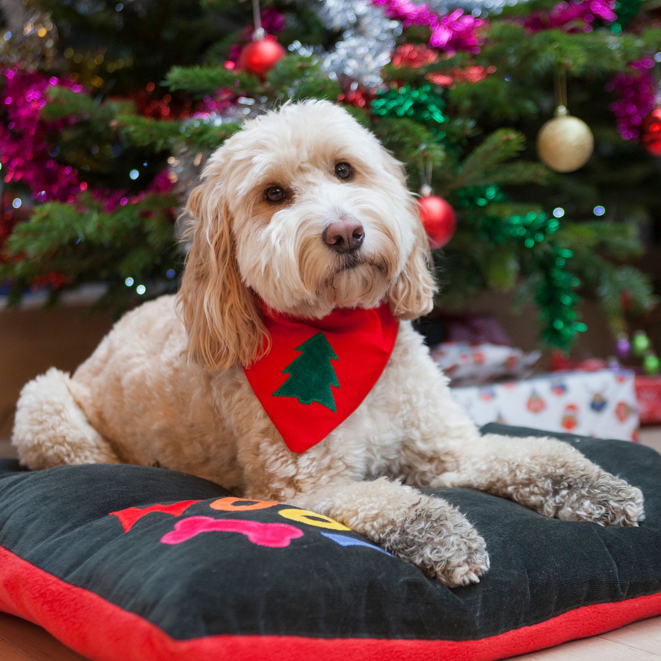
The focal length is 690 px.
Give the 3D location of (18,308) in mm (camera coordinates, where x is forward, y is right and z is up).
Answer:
(3408, -1546, 109)

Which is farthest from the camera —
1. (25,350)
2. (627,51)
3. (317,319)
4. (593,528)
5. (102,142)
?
(25,350)

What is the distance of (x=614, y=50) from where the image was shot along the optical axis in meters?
2.47

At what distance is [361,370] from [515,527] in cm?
52

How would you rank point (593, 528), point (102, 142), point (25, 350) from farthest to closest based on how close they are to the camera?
point (25, 350) → point (102, 142) → point (593, 528)

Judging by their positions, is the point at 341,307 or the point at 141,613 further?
the point at 341,307

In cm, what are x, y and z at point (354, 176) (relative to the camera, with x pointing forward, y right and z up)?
(171, 6, 38)

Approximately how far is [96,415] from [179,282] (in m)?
0.65

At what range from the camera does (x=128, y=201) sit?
2.64m

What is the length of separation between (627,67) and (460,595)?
2.38 m

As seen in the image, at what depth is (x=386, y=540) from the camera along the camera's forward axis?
1.34m

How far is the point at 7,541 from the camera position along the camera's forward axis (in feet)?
4.84

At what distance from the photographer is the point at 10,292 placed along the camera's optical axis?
313 centimetres

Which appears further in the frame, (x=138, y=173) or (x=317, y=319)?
(x=138, y=173)

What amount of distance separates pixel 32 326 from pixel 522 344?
2.89 metres

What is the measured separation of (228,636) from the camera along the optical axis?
1.02m

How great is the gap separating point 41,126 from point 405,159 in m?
1.49

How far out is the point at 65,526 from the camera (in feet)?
4.73

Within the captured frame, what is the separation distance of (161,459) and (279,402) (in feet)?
1.72

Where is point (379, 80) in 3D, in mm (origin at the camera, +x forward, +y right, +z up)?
(2387, 170, 868)

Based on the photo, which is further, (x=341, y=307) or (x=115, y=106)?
(x=115, y=106)

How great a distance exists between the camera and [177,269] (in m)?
2.81

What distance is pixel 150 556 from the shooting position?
46.4 inches
